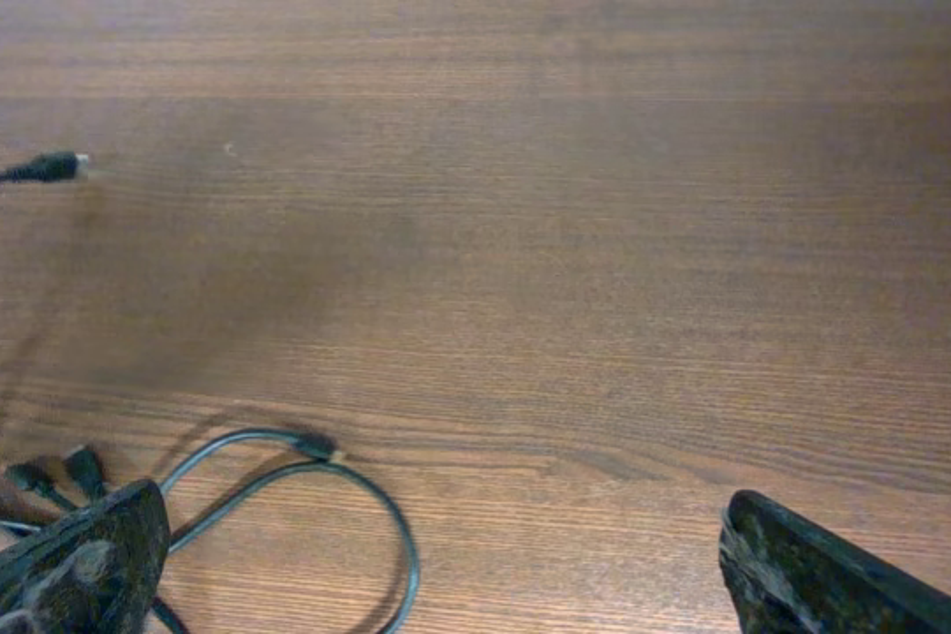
fingertip-to-small plug located at (85, 467) distance = 34 cm
